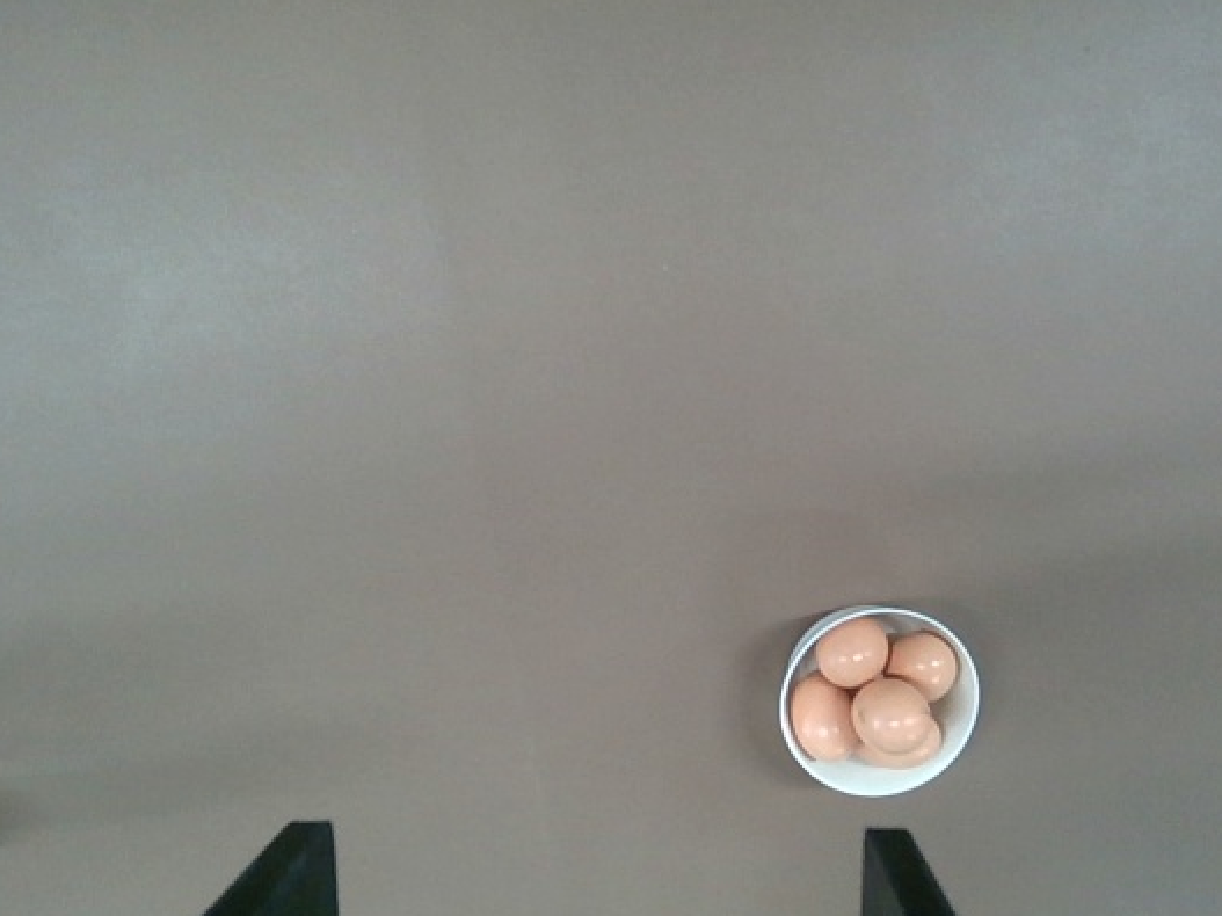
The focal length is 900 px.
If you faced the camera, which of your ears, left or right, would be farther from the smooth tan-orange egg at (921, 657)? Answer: Right
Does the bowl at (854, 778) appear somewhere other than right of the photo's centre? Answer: No
